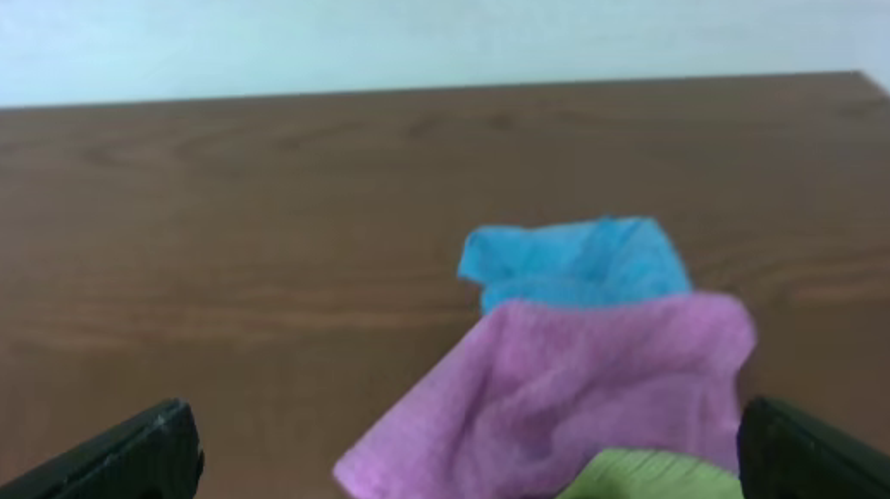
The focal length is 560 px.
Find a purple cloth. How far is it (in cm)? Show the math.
Pixel: (562, 384)
Opposite edges: (338, 461), (749, 351)
Apparent size = sqrt((749 - 338)**2 + (461 - 351)**2) = 425 px
Physical size ~ 25.2 cm
Distance from the camera = focal length * physical size / apparent size = 560 * 25.2 / 425 = 33.2 cm
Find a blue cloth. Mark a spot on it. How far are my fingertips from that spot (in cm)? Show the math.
Where the fingertips would meet: pixel (458, 441), depth ~ 9.5 cm
Blue cloth: pixel (596, 264), depth ~ 41.9 cm
Ahead = object depth - fingertip depth = 41.9 - 9.5 = 32.4 cm
Right of the fingertips ~ 10.3 cm
Down from the fingertips ~ -1.4 cm
Distance = sqrt(ahead**2 + right**2 + down**2) = sqrt(32.4**2 + 10.3**2 + (-1.4)**2) = 34.0 cm
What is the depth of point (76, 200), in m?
0.516
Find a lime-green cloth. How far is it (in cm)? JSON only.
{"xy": [649, 498], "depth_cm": 26.4}
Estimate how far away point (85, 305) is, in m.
0.424
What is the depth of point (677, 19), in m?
0.636
